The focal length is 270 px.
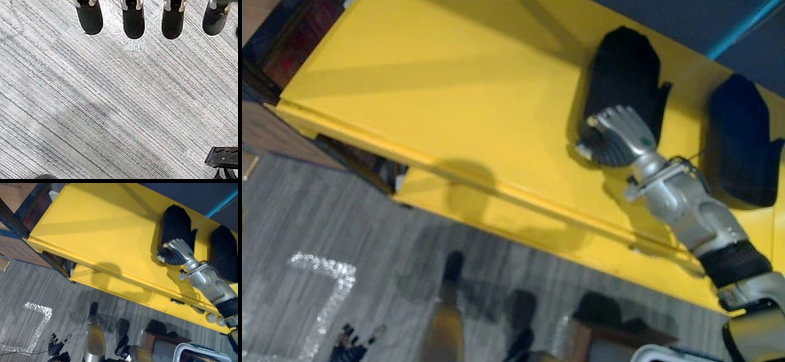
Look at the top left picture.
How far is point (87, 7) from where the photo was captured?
156 mm

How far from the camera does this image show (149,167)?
601mm

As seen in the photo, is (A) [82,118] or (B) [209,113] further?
(B) [209,113]

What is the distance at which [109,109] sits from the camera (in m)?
0.599

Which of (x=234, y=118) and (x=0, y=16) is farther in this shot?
(x=234, y=118)

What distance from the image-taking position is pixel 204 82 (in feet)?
2.283

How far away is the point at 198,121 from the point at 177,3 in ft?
1.818

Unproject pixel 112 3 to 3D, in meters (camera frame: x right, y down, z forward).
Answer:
(-0.015, -0.210, 0.653)

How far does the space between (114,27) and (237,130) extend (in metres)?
0.425

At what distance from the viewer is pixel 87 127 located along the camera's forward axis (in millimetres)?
577

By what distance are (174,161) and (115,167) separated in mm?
143

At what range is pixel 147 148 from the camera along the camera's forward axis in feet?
1.995

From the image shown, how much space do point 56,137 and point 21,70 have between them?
0.496 ft

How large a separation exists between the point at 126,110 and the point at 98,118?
6.6cm

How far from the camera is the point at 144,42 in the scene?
2.171ft

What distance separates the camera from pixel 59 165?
547 millimetres

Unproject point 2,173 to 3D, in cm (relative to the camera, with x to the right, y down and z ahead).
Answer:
(-20.9, 15.2, 51.9)

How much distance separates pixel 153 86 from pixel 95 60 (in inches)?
5.99

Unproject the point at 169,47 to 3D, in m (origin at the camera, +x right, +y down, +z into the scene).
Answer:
(0.132, -0.110, 0.682)

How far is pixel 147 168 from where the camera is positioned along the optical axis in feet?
1.967

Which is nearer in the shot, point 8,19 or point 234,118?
point 8,19
